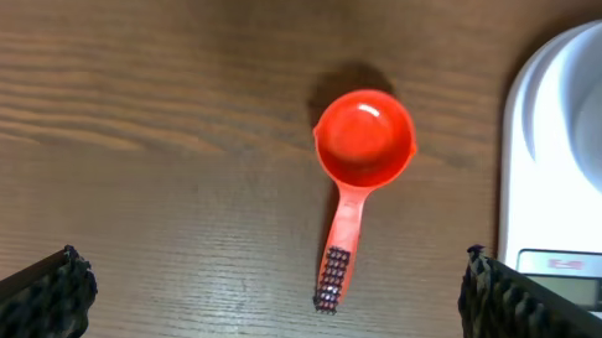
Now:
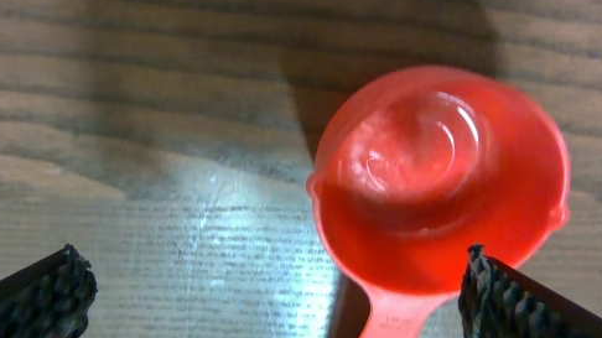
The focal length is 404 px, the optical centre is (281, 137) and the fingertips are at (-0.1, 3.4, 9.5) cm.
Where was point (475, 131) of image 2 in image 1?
[383, 123]
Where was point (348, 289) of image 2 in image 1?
[331, 193]
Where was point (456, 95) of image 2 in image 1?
[373, 106]
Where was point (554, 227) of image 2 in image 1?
[411, 154]
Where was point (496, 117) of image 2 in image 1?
[389, 114]
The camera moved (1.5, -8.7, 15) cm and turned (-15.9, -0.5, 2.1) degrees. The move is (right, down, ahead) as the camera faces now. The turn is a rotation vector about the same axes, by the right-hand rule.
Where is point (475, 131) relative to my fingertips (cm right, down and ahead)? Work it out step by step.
Same point in image 1: (383, 123)
Lens distortion: small
Without the rotation = (383, 123) rotated by (15.9, 0.5, -2.1) degrees = (389, 2)
Parallax in y = 2 - 131 = -129 px
Pixels from centre = 2 - 137 = -135 px
Depth = (focal length × move down - pixels from centre × move ahead) / parallax = (404 × (-8.7) - (-135) × 15) / (-129) = (-3514.8 - (-2025)) / (-129) = -1489.8 / (-129) = 11.5 cm
Right of the camera = (x - centre x) × depth / focal length = (475 - 281) × 11.5 / 404 = 5.5 cm
Down from the camera = (y - centre y) × depth / focal length = (131 - 137) × 11.5 / 404 = -0.2 cm
Offset = (right, down, depth) - fingertips = (5.5, -0.2, 11.5) - (-0.1, 3.4, 9.5) = (5.6, -3.6, 2.0) cm
Is that point where the fingertips would close? no
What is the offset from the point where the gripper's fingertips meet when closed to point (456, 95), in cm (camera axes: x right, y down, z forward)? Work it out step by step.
Same point in image 1: (373, 106)
Lens distortion: small
Without the rotation = (373, 106) rotated by (15.9, 0.5, -2.1) degrees = (379, -16)
Parallax in y = -16 - 95 = -111 px
Pixels from centre = -16 - 137 = -153 px
Depth = (focal length × move down - pixels from centre × move ahead) / parallax = (404 × (-8.7) - (-153) × 15) / (-111) = (-3514.8 - (-2295)) / (-111) = -1219.8 / (-111) = 11.0 cm
Right of the camera = (x - centre x) × depth / focal length = (456 - 281) × 11.0 / 404 = 4.8 cm
Down from the camera = (y - centre y) × depth / focal length = (95 - 137) × 11.0 / 404 = -1.1 cm
Offset = (right, down, depth) - fingertips = (4.8, -1.1, 11.0) - (-0.1, 3.4, 9.5) = (4.9, -4.5, 1.5) cm
Is that point where the fingertips would close? no
